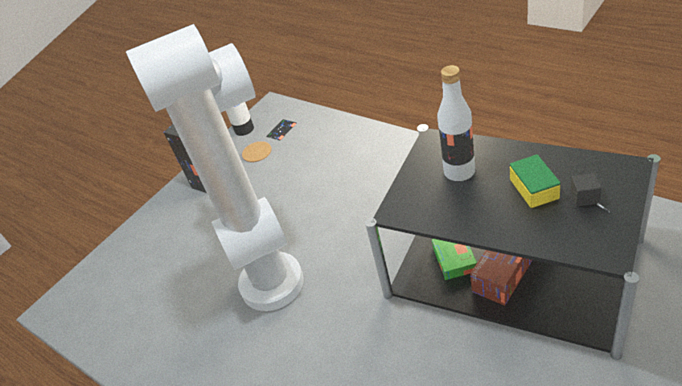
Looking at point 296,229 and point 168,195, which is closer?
point 296,229

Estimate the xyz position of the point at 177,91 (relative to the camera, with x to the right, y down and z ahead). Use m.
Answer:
(-0.270, -0.168, 1.020)

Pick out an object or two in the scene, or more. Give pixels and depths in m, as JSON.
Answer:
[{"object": "cube", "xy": [585, 189], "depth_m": 1.053}, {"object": "card", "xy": [281, 129], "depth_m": 1.802}, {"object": "bottle", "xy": [455, 129], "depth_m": 1.096}, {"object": "box", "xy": [453, 258], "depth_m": 1.294}]

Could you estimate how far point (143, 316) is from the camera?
1.40m

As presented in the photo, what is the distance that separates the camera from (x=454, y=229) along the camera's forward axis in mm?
1099

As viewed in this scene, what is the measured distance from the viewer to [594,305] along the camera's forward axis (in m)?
1.18

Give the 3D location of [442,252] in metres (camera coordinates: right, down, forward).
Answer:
(0.216, 0.127, 1.310)

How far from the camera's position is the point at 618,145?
2.41m

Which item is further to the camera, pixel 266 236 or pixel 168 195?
pixel 168 195

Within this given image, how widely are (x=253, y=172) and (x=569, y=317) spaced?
89.6 cm

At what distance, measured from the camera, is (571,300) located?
3.937 feet

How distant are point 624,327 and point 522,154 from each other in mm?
363

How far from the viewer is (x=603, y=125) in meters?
2.52

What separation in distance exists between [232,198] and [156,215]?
55.7 cm

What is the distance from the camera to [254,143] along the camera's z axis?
1776mm

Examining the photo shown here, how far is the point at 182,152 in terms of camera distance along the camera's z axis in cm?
157.8

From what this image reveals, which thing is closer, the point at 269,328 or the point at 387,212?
the point at 387,212

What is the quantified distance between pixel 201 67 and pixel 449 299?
663 millimetres
